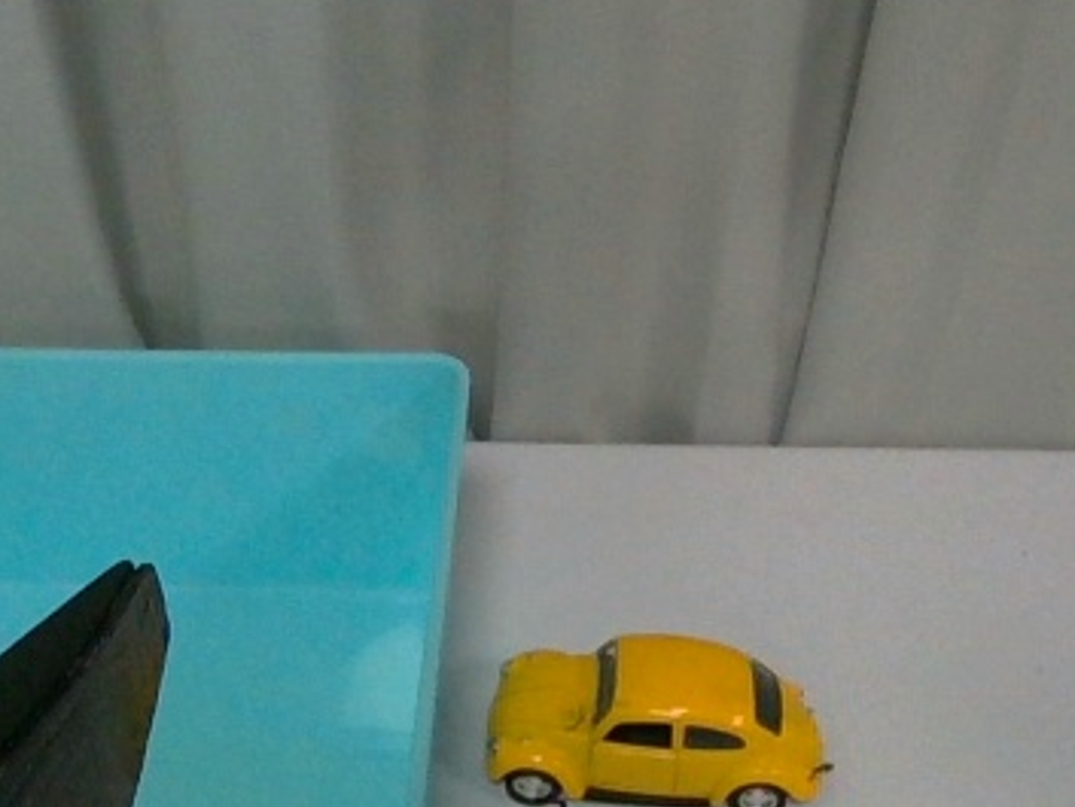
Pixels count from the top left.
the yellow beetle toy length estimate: 0.103 metres
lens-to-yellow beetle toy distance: 0.364 metres
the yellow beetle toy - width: 0.051 metres
